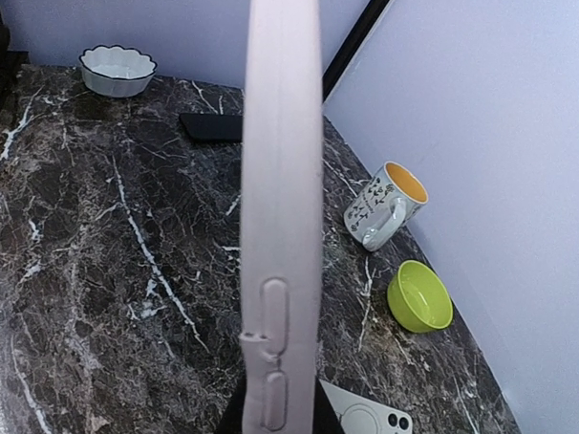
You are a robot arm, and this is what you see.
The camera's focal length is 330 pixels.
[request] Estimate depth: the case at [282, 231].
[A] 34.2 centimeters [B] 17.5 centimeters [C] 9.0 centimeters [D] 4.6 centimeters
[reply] [D] 4.6 centimeters
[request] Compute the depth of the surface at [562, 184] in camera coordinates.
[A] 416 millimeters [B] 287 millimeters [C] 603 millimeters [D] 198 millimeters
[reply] [A] 416 millimeters
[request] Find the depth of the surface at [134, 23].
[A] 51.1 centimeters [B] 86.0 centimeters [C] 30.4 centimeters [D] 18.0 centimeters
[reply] [A] 51.1 centimeters
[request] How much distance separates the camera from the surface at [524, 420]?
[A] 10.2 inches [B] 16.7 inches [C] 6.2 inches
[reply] [B] 16.7 inches
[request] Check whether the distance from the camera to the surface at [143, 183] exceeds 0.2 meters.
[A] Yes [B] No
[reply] [A] Yes
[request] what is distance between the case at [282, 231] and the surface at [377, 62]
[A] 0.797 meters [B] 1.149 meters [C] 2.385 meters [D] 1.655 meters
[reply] [A] 0.797 meters
